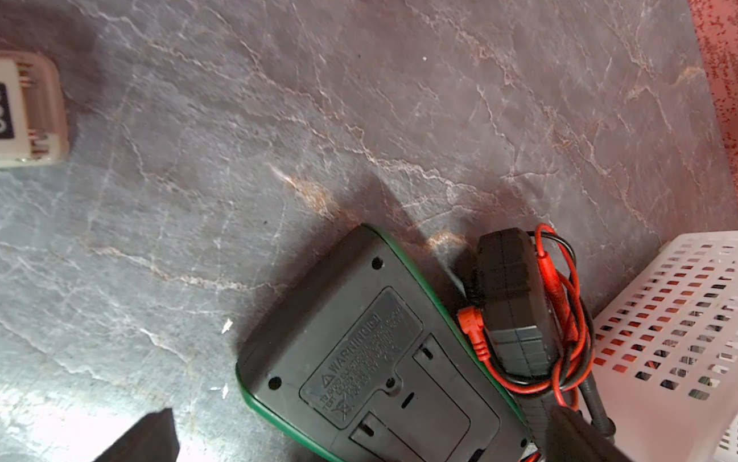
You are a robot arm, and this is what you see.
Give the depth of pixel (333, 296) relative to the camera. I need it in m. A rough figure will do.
About 0.16 m.
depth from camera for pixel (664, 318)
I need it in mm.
Somewhere near 275 mm.
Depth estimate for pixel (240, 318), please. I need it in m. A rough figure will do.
0.17 m from the camera.
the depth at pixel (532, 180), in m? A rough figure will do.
Somewhere near 0.25 m.
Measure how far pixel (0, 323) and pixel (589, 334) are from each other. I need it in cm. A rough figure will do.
Roughly 24 cm in a straight line.
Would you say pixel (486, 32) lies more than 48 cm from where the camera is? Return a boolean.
False
